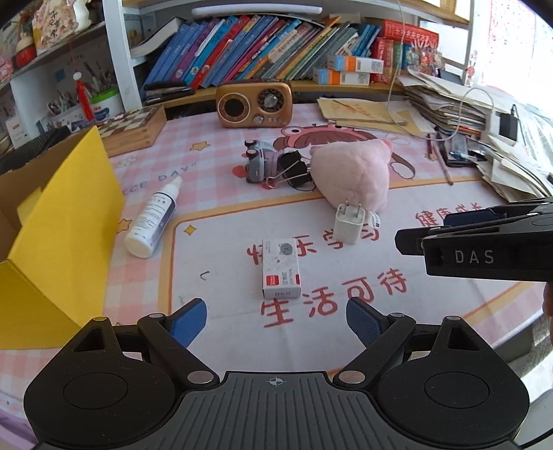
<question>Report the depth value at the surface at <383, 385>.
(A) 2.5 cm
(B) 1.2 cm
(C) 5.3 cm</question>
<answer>C</answer>
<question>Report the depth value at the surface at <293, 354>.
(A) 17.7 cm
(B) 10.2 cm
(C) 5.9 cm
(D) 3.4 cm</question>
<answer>A</answer>
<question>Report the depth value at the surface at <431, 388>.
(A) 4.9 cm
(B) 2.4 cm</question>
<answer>A</answer>
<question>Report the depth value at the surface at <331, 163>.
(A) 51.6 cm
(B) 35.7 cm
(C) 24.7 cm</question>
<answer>C</answer>
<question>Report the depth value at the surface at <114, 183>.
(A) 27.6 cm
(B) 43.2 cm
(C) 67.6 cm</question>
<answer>A</answer>
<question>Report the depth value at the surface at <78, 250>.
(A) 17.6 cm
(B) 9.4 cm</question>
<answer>A</answer>
